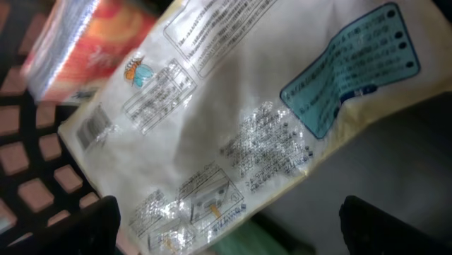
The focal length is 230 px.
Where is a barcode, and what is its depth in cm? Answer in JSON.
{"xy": [96, 124], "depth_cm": 13.2}
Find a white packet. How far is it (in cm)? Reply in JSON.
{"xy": [200, 135], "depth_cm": 11.9}
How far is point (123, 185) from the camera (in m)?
0.130
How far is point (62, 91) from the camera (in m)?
0.125
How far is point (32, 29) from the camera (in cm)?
11.5
